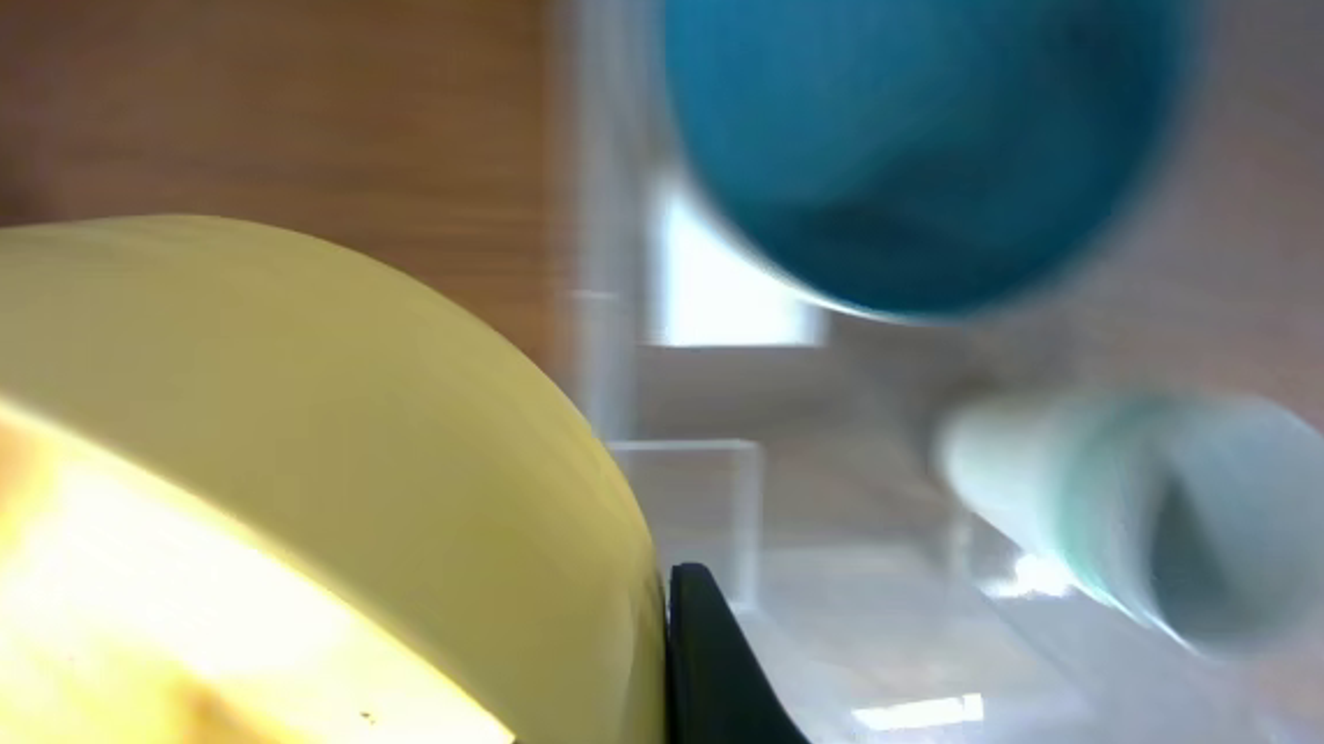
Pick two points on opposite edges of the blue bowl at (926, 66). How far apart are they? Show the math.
Physical size ≈ 18.9 cm
Edges: (675, 118), (1169, 118)
Size in the image = 1169 - 675 = 494 px
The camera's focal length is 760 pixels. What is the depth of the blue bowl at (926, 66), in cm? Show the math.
Depth = focal length × physical size / size in the image = 760 × 18.9 / 494 = 29.1 cm
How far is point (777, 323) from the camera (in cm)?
32.9
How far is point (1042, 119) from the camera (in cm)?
31.1
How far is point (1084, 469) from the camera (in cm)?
26.3
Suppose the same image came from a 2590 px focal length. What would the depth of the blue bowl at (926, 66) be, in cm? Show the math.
Depth = focal length × physical size / size in the image = 2590 × 18.9 / 494 = 99.1 cm
